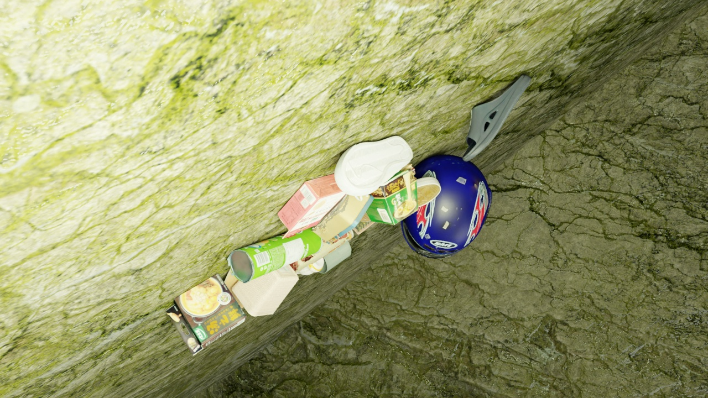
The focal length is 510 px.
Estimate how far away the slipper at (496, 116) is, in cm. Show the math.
Opposite edges: (521, 75), (465, 161)
Real size across the line of sight ≈ 25.6 cm
Apparent size = √((521 − 465)² + (161 − 75)²) = 103 px
Distance from the camera = focal length × real size / apparent size = 510 × 25.6 / 103 = 126.8 cm
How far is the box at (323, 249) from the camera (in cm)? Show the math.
Opposite edges: (293, 269), (352, 232)
Real size across the line of sight ≈ 17.8 cm
Apparent size = √((352 − 293)² + (269 − 232)²) = 70 px
Distance from the camera = focal length × real size / apparent size = 510 × 17.8 / 70 = 129.7 cm
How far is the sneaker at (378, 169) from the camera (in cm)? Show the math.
Opposite edges: (337, 185), (406, 141)
Real size across the line of sight ≈ 15.4 cm
Apparent size = √((406 − 337)² + (185 − 141)²) = 82 px
Distance from the camera = focal length × real size / apparent size = 510 × 15.4 / 82 = 95.8 cm
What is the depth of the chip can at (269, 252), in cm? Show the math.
Opposite edges: (230, 270), (316, 234)
Real size across the line of sight ≈ 19.9 cm
Apparent size = √((316 − 230)² + (270 − 234)²) = 93 px
Distance from the camera = focal length × real size / apparent size = 510 × 19.9 / 93 = 109.1 cm
